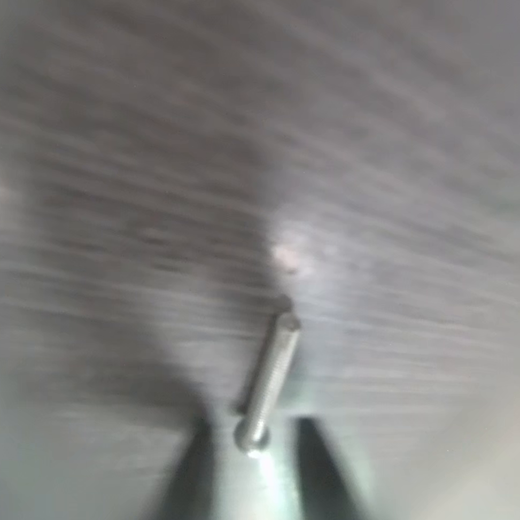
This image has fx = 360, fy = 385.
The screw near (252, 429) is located 0.6 cm from the end effector's fingertips.
